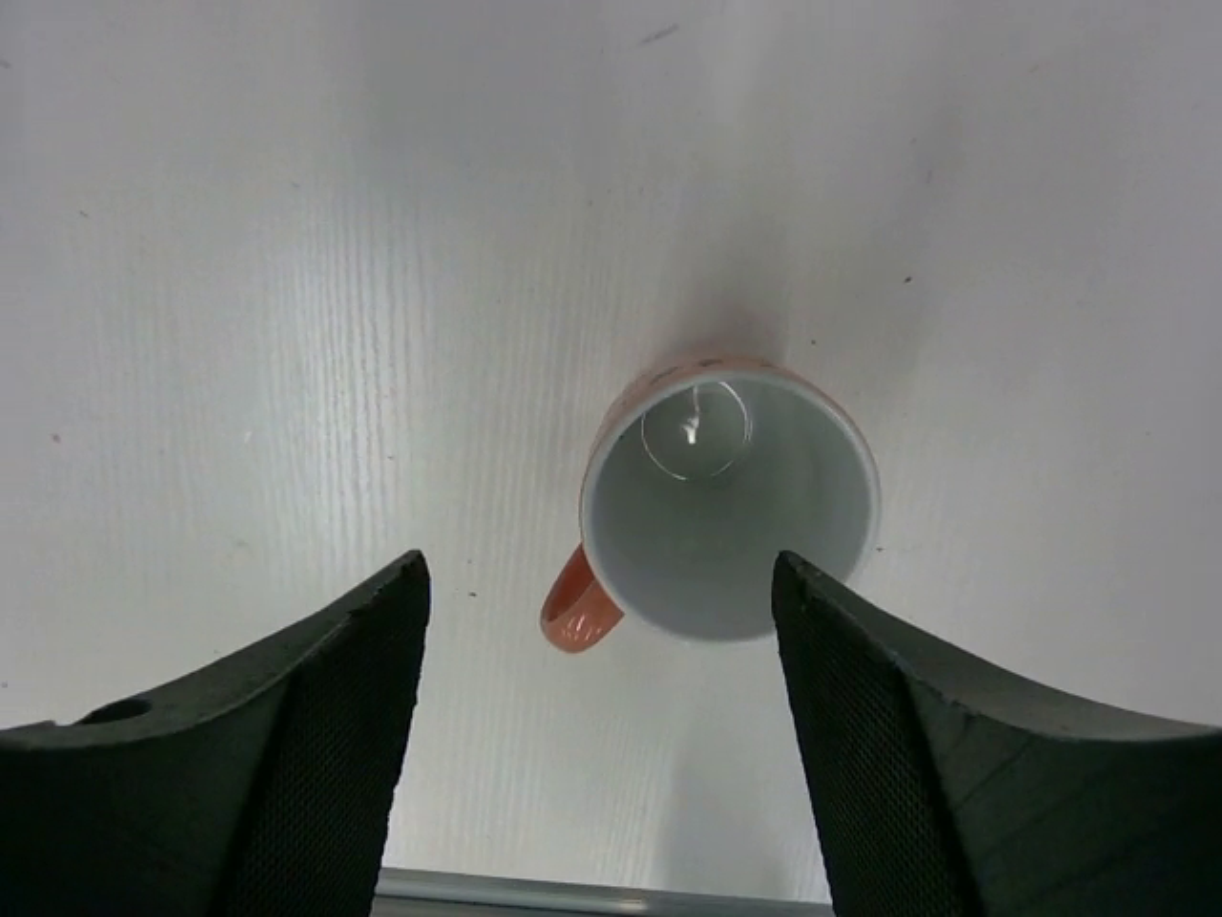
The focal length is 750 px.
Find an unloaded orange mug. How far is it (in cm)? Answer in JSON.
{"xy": [728, 463], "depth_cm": 30.3}
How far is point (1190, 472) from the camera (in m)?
0.307
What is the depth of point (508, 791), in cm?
35.4
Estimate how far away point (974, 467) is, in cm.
30.7
